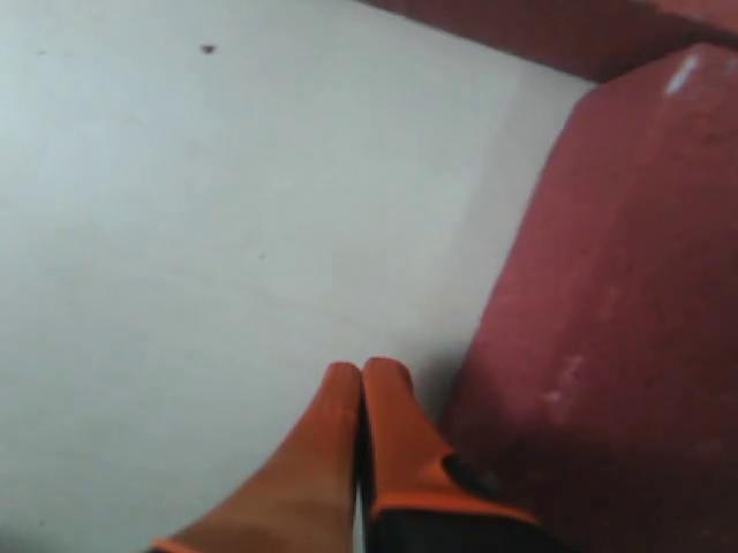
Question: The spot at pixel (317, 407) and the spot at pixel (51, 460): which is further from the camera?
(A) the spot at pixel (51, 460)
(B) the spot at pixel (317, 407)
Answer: A

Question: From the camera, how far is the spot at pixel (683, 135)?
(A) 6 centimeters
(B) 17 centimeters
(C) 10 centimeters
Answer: C

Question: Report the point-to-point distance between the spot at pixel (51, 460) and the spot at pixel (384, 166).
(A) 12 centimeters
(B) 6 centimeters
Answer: A

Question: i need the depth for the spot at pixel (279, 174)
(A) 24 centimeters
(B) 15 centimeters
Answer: B

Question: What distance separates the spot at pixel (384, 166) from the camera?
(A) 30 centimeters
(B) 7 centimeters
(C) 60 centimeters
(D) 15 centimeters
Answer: D

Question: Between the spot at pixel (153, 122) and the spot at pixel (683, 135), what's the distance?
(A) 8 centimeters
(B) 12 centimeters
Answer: B

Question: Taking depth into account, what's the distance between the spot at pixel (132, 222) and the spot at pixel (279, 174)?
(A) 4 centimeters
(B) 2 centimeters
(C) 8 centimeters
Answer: A

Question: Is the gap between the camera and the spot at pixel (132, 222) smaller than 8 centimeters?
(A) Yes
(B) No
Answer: B

